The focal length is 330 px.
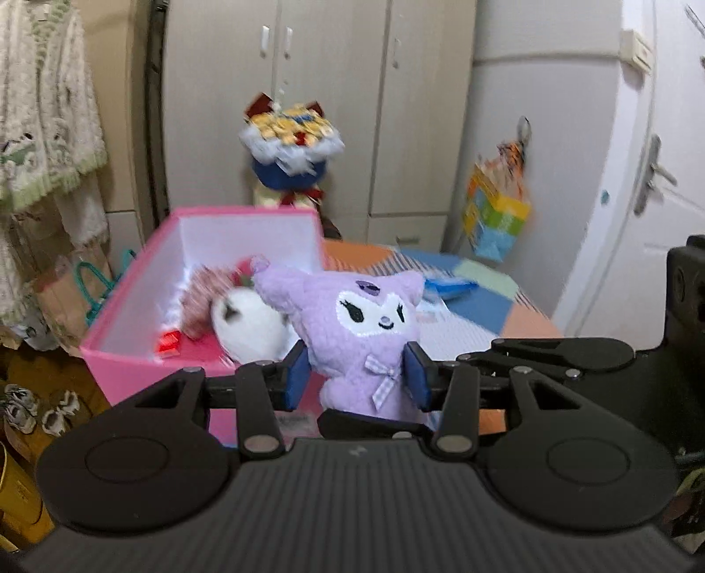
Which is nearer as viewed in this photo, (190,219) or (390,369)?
(390,369)

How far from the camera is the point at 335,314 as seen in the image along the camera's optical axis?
0.146 m

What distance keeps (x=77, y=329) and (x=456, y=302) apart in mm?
1094

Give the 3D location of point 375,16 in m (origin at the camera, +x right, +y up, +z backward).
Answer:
(0.062, 0.816, -0.816)

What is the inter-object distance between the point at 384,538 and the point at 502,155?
1.011 meters

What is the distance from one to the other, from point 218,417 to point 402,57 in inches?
43.53

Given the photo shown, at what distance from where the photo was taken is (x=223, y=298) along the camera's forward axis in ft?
1.021

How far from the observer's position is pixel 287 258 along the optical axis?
1.538 ft

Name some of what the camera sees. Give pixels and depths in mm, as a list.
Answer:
- flower bouquet (290, 141): 721 mm
- open pink box (131, 300): 268 mm
- gift bag (495, 216): 824 mm
- purple plush toy (370, 326): 147 mm
- patchwork table (484, 318): 456 mm

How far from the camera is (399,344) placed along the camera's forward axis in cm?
14.6

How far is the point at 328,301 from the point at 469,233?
0.900 meters

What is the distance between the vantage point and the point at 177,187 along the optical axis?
91.8 centimetres

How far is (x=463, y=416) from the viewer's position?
0.070m

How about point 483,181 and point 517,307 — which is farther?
point 483,181

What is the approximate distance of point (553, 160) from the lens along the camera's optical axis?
2.382 ft

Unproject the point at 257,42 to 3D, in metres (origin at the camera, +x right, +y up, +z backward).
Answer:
(-0.293, 0.679, -0.770)

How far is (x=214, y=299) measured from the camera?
0.322 m

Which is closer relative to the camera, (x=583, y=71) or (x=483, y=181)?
(x=583, y=71)
